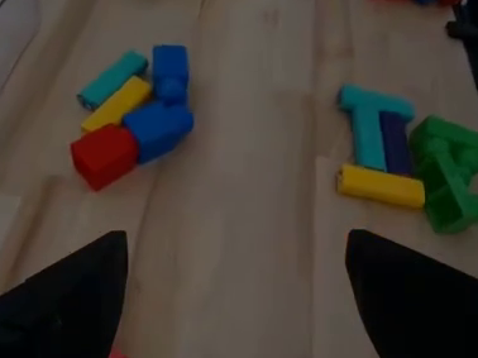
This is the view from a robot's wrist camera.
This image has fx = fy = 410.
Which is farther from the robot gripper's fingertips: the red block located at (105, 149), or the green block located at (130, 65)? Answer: green block
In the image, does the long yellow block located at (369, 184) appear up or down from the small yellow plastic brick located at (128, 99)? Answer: down
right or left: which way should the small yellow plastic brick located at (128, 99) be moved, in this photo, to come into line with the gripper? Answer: right
